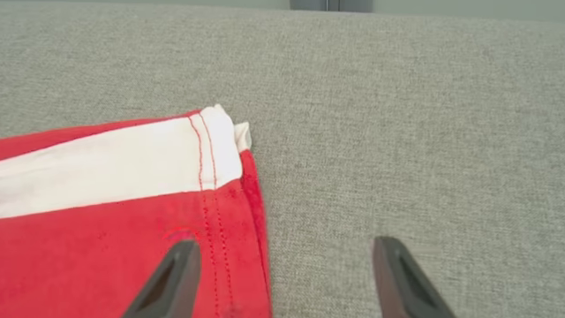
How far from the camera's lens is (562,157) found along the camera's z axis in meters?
0.181

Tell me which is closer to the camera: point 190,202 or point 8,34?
point 190,202

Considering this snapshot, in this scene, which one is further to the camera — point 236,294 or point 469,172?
point 469,172

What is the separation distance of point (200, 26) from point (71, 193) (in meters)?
0.124

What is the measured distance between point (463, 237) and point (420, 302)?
0.278 feet

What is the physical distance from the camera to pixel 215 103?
0.207 meters

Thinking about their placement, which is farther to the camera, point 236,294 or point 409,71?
point 409,71

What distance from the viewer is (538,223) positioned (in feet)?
0.534

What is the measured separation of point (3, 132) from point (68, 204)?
0.067 meters

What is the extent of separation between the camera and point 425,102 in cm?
20.3

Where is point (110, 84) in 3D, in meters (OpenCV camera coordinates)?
(-0.086, -0.037, 0.221)

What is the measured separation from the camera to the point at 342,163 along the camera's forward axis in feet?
0.599

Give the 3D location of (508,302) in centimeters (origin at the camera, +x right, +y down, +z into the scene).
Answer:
(7.7, 4.9, 14.4)

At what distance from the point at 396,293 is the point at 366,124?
0.117 metres

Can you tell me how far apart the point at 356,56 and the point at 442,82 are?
44 mm

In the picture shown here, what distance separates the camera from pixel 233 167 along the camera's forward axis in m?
0.168

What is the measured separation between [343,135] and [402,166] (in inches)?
1.13

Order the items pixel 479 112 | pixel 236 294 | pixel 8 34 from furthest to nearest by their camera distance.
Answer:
pixel 8 34 → pixel 479 112 → pixel 236 294

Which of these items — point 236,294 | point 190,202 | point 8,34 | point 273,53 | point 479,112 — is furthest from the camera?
point 8,34

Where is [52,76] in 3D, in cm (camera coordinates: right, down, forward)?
(-11.9, -4.3, 22.7)

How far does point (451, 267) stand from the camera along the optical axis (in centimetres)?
15.2

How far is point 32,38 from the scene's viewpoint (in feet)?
0.827

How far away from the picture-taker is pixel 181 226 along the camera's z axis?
0.507 ft
